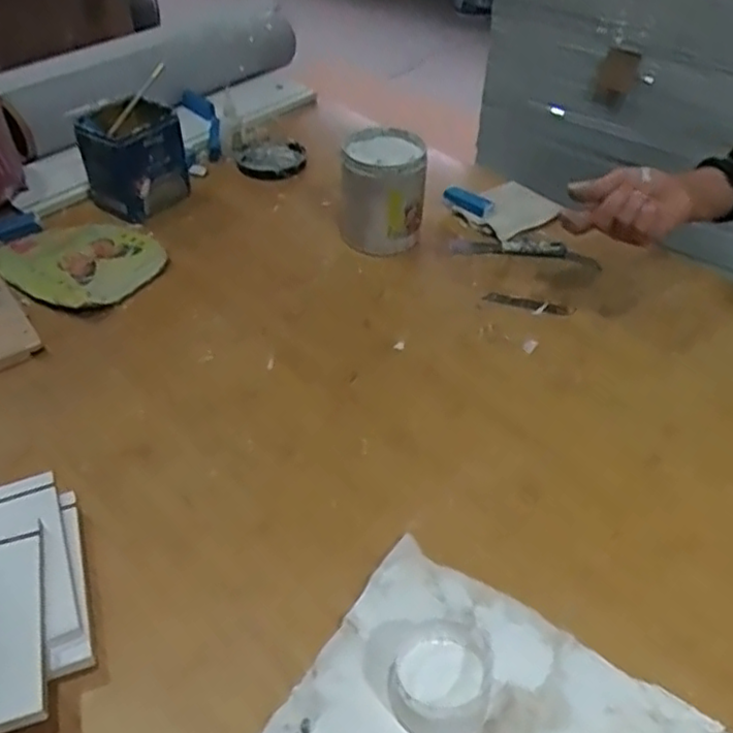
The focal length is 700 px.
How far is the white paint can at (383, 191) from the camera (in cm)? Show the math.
Edge pixels: (383, 127), (383, 255)
Actual span ≈ 15.3 cm
Apparent span = 255 - 127 = 128 px
Depth = focal length * actual span / apparent span = 700 * 15.3 / 128 = 83.7 cm
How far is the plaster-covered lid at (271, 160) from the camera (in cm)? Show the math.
Edge pixels: (235, 159), (306, 159)
Actual span ≈ 10.1 cm
Apparent span = 306 - 235 = 71 px
Depth = focal length * actual span / apparent span = 700 * 10.1 / 71 = 99.6 cm
